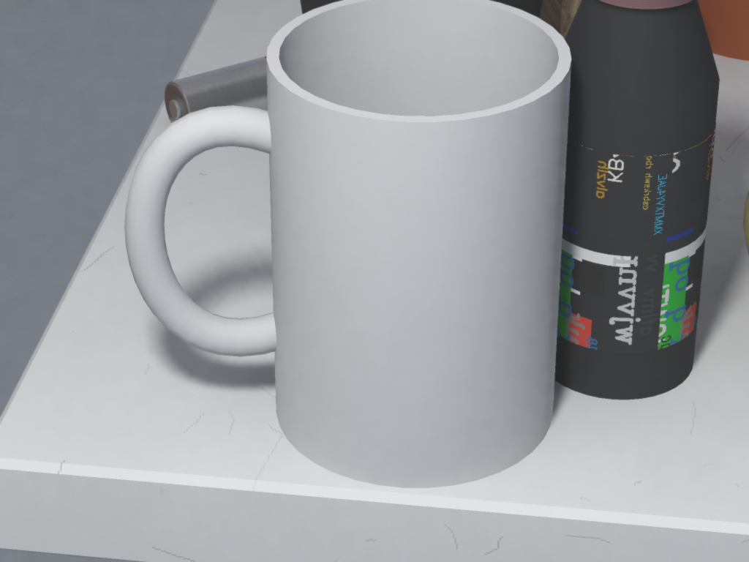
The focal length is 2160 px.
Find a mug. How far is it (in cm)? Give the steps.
Pixel: (393, 235)
Endpoints: (124, 227), (561, 250)
Size in pixels = sqrt((561 - 124)^2 + (250 - 227)^2) = 438 px
Physical size ≈ 10.9 cm
Depth = focal length * physical size / size in pixels = 2160 * 10.9 / 438 = 53.8 cm
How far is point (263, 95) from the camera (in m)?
0.712
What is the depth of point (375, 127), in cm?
49.3
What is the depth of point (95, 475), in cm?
55.2
